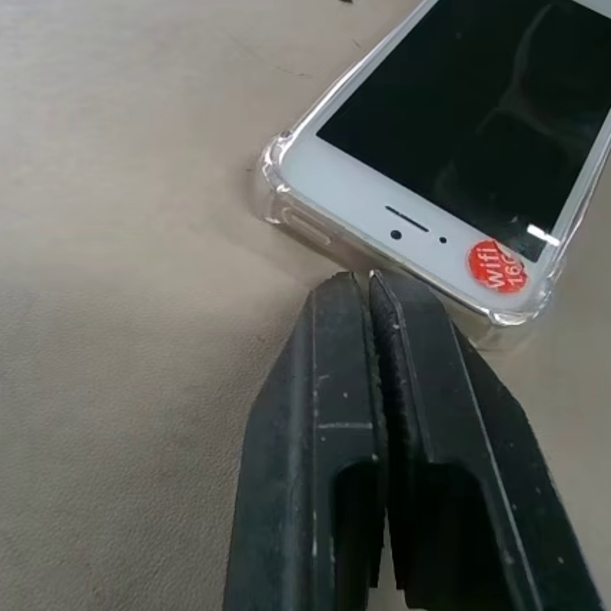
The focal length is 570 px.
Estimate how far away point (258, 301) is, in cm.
10.2
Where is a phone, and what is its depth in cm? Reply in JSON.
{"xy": [450, 159], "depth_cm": 11.6}
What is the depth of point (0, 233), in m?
0.099
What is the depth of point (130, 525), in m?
0.080
